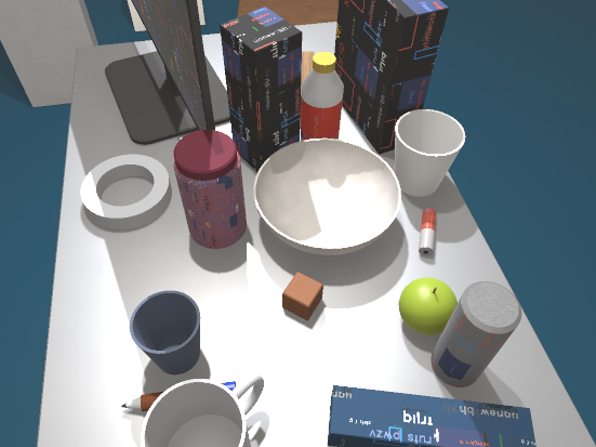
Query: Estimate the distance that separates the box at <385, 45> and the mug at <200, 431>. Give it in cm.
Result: 50 cm.
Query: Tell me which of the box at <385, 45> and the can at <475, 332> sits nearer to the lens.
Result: The can.
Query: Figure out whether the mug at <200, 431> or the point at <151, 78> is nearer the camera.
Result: The mug at <200, 431>.
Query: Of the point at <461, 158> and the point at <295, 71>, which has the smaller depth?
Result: The point at <295, 71>.
